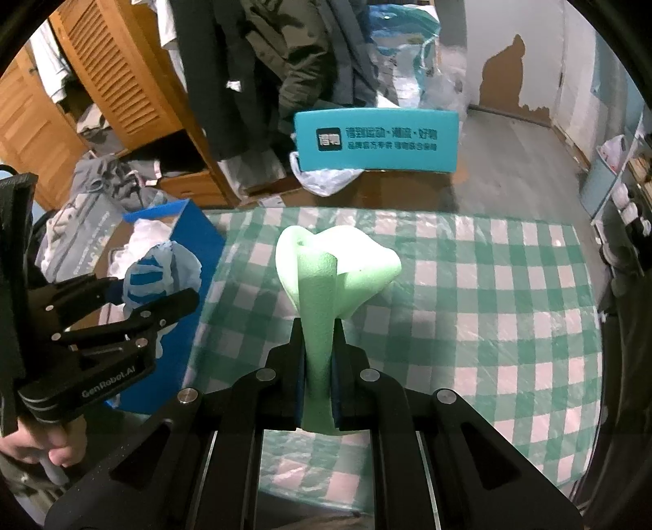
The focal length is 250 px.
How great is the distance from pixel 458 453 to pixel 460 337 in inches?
10.48

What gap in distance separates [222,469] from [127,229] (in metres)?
0.530

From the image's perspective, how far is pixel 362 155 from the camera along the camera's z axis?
0.483 meters

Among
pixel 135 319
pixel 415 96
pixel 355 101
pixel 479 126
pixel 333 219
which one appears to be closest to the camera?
pixel 135 319

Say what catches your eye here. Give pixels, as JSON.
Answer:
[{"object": "folded pale-green foam sheet", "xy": [326, 277]}]

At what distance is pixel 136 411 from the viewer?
20.5 centimetres

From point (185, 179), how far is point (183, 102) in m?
0.349

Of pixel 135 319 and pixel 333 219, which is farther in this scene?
pixel 333 219

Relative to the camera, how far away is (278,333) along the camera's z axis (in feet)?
1.026

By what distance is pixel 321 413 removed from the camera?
9.9cm

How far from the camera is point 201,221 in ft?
1.164

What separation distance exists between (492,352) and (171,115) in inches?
38.52

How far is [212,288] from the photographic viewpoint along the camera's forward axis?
36.7cm

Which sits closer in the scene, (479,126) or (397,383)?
(397,383)

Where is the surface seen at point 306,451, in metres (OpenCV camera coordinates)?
(-0.011, 0.210, 0.224)

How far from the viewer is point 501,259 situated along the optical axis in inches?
11.27

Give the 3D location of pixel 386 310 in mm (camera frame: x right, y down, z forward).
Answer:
(90, 58, 304)

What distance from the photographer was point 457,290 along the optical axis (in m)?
0.291
